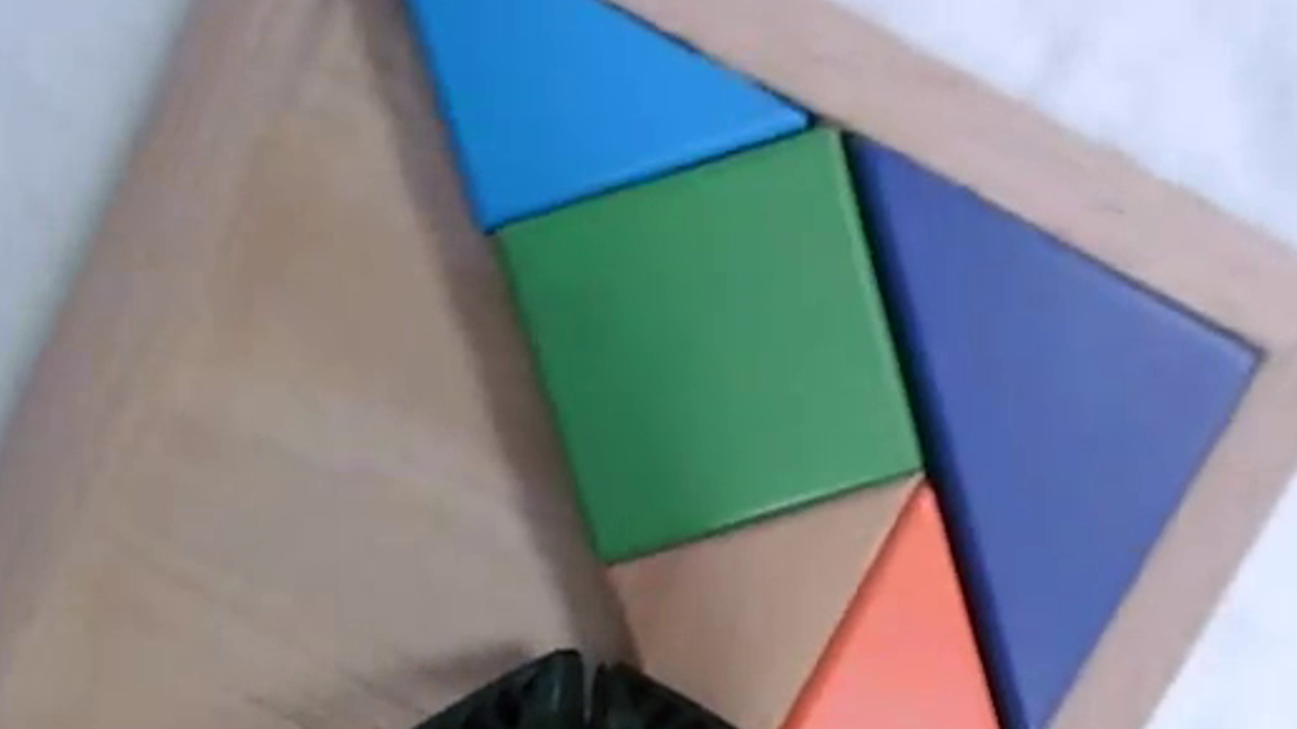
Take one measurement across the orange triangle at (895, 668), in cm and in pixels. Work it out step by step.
Physical size ≈ 2.1 cm
Edge pixels: (835, 634), (999, 727)
Apparent size = √((999 - 835)² + (727 - 634)²) = 189 px
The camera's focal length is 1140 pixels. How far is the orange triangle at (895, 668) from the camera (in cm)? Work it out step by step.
Distance from the camera = focal length · physical size / apparent size = 1140 · 2.1 / 189 = 12.7 cm
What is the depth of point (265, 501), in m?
0.127
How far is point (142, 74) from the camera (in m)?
0.122
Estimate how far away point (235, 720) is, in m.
0.130
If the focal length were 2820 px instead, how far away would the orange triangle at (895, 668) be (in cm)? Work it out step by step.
Distance from the camera = focal length · physical size / apparent size = 2820 · 2.1 / 189 = 31.3 cm
